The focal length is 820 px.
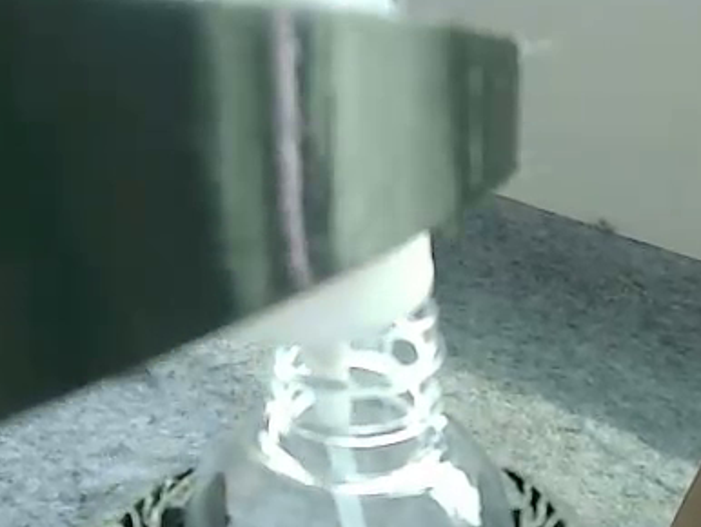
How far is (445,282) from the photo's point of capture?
39.5 centimetres

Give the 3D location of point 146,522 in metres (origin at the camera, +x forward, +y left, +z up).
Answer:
(0.105, 0.027, -0.034)

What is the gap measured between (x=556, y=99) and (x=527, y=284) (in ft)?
0.356

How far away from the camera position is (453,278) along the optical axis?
400 millimetres

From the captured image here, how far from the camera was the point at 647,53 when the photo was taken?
1.381 ft

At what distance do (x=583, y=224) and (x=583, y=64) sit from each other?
0.285 ft

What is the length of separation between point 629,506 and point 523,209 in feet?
0.705

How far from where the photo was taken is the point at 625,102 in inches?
17.12

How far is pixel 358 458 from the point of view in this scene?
0.092m

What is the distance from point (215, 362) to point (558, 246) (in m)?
0.211

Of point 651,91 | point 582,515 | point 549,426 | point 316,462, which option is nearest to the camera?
point 316,462

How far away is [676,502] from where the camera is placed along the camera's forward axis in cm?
29.6

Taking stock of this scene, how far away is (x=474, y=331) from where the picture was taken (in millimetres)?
366

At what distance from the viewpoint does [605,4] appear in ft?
1.371

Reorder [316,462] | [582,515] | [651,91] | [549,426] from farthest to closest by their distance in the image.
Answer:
[651,91] → [549,426] → [582,515] → [316,462]

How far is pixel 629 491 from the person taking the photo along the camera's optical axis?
0.973 ft

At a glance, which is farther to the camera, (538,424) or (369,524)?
(538,424)

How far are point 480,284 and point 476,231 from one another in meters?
0.051

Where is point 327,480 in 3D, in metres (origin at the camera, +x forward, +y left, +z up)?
(0.092, 0.003, -0.025)

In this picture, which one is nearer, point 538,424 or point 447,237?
point 538,424

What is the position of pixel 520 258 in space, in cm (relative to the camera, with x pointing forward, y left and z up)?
(42.5, -8.8, 0.2)

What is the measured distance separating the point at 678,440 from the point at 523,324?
3.30 inches

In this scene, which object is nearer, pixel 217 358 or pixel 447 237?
pixel 217 358
